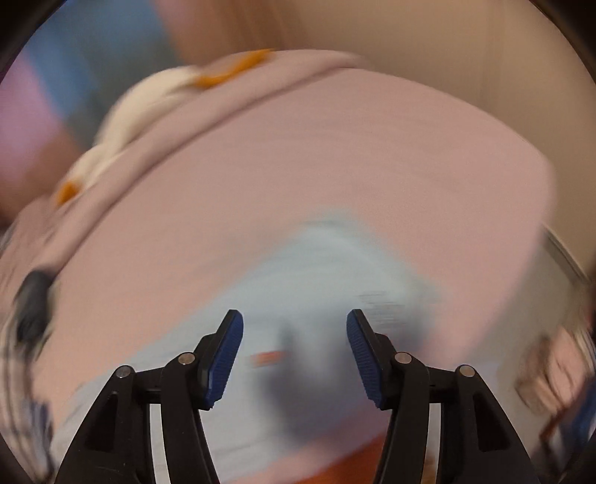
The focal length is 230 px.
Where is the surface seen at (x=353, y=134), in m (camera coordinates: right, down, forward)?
(0.103, -0.215, 0.365)

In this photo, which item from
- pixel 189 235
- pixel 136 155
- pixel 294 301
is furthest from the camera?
pixel 136 155

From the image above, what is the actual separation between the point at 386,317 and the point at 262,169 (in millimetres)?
302

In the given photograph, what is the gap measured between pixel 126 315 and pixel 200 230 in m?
0.20

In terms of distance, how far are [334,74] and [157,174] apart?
1.998 ft

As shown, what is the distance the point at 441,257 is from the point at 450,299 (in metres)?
0.05

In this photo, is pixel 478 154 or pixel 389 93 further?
pixel 389 93

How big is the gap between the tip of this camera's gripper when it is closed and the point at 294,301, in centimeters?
11.7

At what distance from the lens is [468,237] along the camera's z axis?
222mm

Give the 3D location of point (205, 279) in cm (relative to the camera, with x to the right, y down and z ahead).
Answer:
(-12.1, 3.4, 29.1)

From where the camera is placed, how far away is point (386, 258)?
24.2 centimetres

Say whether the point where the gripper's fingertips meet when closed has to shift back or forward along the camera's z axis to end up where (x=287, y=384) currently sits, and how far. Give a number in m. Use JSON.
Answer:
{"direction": "forward", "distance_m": 0.072}

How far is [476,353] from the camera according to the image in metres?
0.16

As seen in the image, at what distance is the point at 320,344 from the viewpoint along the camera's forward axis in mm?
215

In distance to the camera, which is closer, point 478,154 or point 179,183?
point 478,154

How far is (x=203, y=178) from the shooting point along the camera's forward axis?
41.4 centimetres

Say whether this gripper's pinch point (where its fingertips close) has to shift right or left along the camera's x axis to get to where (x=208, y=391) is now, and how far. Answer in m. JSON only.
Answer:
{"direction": "left", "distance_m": 0.031}

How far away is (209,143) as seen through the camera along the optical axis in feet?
1.62

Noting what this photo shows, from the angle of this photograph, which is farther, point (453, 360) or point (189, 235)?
point (189, 235)

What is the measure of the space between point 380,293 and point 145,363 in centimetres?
32.3

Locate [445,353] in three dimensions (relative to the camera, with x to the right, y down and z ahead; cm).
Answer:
(14.5, 9.7, 17.4)

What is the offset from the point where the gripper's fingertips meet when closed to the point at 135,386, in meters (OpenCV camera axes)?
(-0.057, 0.010, -0.073)

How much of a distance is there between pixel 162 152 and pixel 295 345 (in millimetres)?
593

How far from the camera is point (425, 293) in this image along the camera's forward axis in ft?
0.69

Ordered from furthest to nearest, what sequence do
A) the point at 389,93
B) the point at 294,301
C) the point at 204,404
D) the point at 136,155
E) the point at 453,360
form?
the point at 136,155
the point at 389,93
the point at 294,301
the point at 453,360
the point at 204,404

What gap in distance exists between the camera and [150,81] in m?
0.50

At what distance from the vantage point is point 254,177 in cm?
36.8
